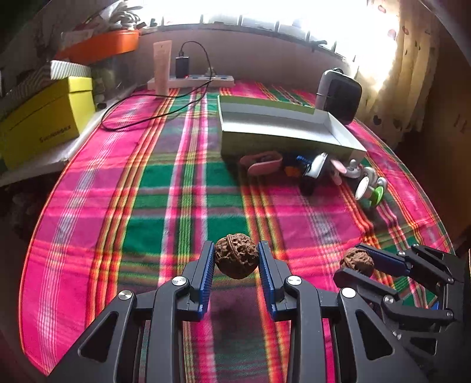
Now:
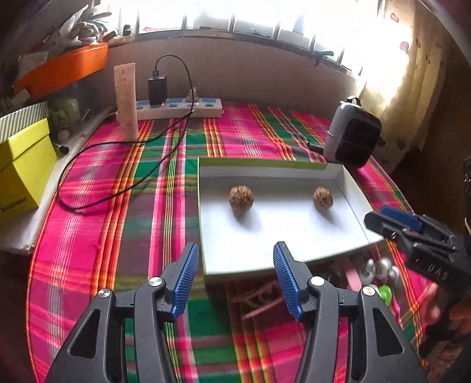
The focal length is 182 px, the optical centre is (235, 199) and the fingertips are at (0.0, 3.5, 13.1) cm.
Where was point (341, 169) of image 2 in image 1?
[327, 114]
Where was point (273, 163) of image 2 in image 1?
[273, 104]
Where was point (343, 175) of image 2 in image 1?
[330, 119]
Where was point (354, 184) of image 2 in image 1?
[338, 123]
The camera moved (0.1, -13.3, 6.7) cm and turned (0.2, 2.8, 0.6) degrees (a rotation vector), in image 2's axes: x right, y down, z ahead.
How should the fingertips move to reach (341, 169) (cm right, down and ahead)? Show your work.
In image 1: (327, 114)
Lens distortion: too large to triangulate
Depth by eye ~ 27.2 cm
Right of the camera ~ 18.3 cm
Down from the camera ~ -5.3 cm
From the fingertips = (right, down, depth) - fingertips = (18.3, -5.3, 27.2) - (0.0, 3.5, 13.1) = (18.3, -8.8, 14.1) cm
Would closing now pinch that exact spot? no
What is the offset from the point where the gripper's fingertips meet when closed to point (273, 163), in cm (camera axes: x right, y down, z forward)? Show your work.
In image 1: (273, 104)
Lens distortion: too large to triangulate
Depth by eye ~ 24.7 cm
Right of the camera ~ 5.3 cm
Down from the camera ~ -5.0 cm
From the fingertips = (right, down, depth) - fingertips = (5.3, -5.0, 24.7) - (0.0, 3.5, 13.1) = (5.3, -8.5, 11.6) cm
Would closing now pinch that exact spot? no
